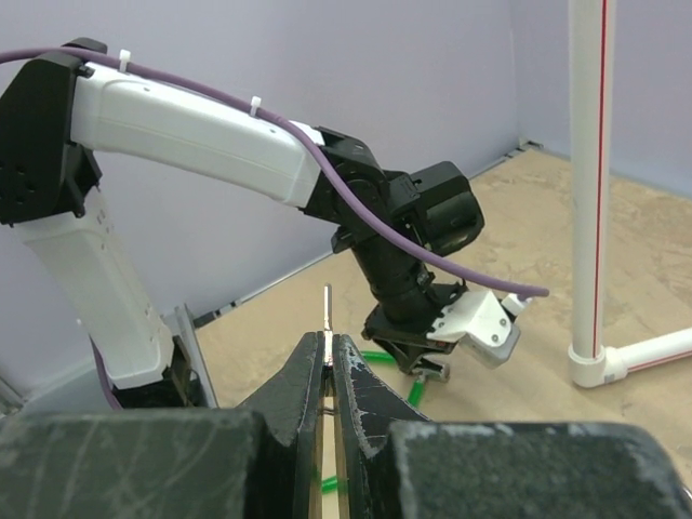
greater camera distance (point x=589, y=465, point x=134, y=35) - Point x=134, y=35
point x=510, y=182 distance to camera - 83 cm
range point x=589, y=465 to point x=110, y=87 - 36 cm
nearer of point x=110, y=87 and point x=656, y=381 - Point x=110, y=87
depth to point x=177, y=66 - 65 cm
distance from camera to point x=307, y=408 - 8 cm
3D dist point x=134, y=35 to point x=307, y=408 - 67 cm
